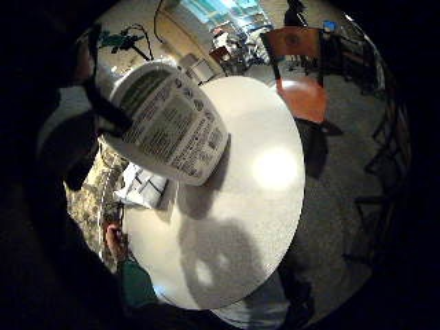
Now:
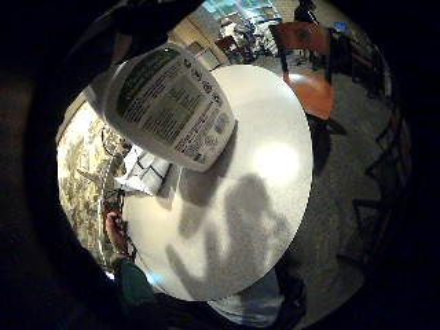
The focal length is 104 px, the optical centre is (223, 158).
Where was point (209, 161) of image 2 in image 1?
[205, 175]
